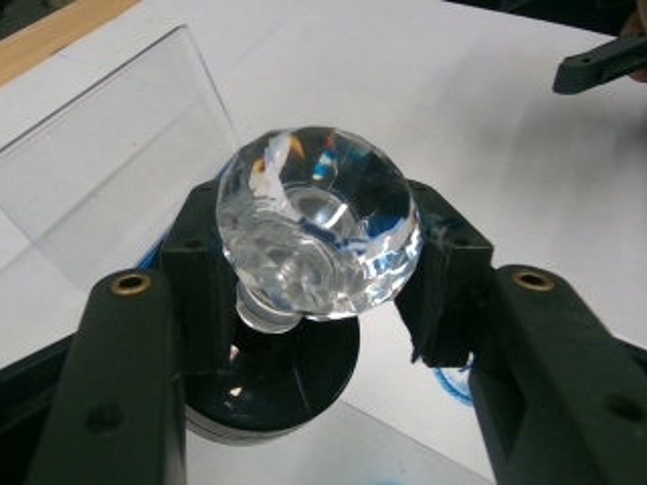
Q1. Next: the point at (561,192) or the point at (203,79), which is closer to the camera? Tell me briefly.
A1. It looks like the point at (203,79) is nearer.

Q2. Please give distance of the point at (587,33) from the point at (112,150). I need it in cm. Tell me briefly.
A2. Just about 48.3 cm.

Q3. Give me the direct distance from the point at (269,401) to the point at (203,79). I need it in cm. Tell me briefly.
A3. About 21.6 cm apart.

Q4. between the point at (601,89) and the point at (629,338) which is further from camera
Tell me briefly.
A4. The point at (601,89) is deeper.

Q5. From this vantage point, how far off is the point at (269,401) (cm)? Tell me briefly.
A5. Its depth is about 9.6 cm.

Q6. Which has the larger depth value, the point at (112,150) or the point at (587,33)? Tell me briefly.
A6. The point at (587,33), I'd say.

